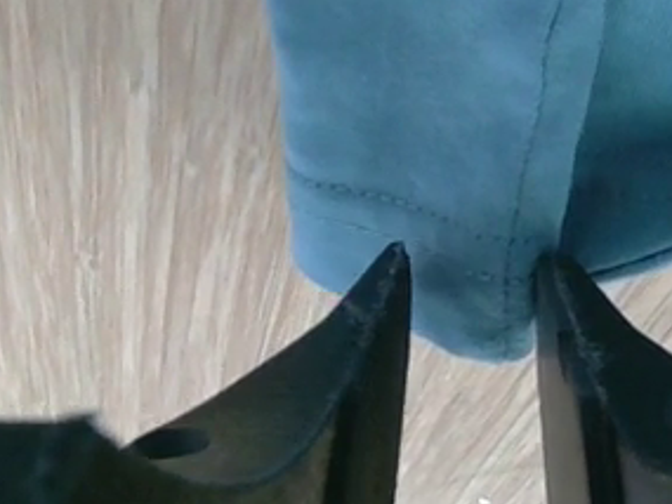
<question>How far back from the lens is the spot at (366, 100)?</question>
<answer>~5.8 inches</answer>
<question>I need to know which of the spot at (112, 137) and the spot at (560, 116) is farther from the camera.</question>
<answer>The spot at (112, 137)</answer>
<question>Work out which of the spot at (399, 250) and the spot at (623, 443) is closer to the camera.</question>
<answer>The spot at (623, 443)</answer>
<question>How much is the distance from the spot at (399, 250) to the spot at (427, 418)?</question>
<answer>~4.5 inches</answer>
